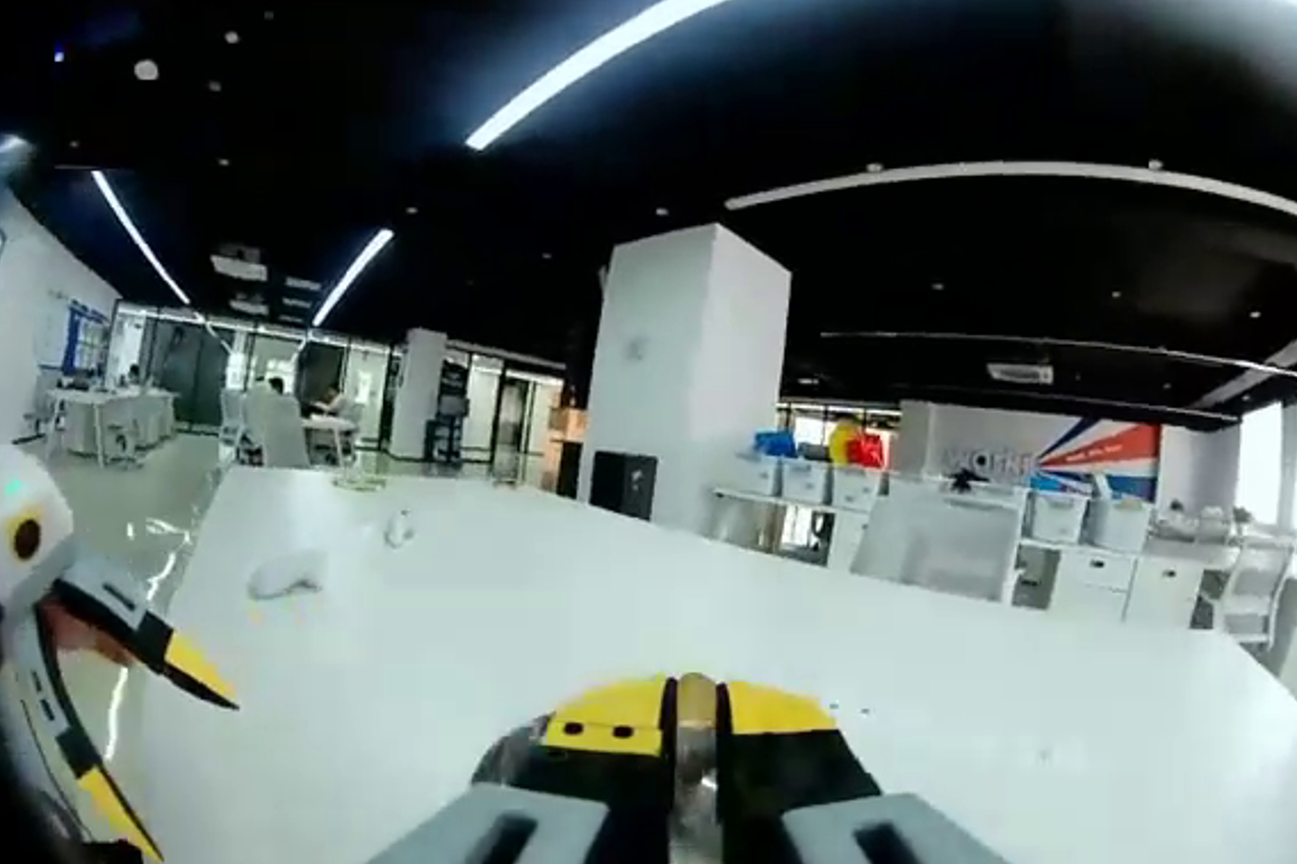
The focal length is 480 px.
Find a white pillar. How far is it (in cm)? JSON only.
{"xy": [691, 320], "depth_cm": 308.1}
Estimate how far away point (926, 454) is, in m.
8.13
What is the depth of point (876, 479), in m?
2.28
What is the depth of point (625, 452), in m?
3.29
